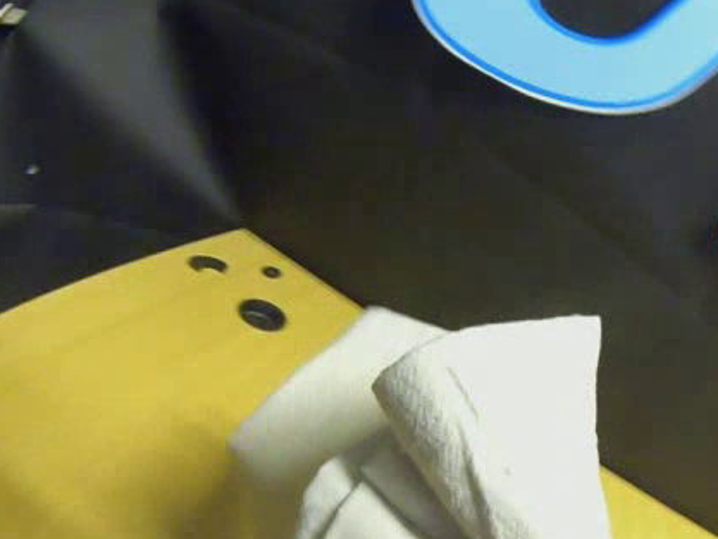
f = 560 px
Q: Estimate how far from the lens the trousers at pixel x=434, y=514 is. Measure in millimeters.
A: Approximately 108 mm.
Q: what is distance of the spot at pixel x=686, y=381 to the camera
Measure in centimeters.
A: 43.3 cm, roughly.
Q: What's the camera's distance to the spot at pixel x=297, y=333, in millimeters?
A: Looks like 562 mm.
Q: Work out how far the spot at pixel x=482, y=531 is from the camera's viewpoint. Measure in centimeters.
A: Depth: 9.2 cm.
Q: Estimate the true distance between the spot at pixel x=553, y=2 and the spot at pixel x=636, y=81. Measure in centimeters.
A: About 10.6 cm apart.
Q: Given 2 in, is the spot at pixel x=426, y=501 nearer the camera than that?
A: no
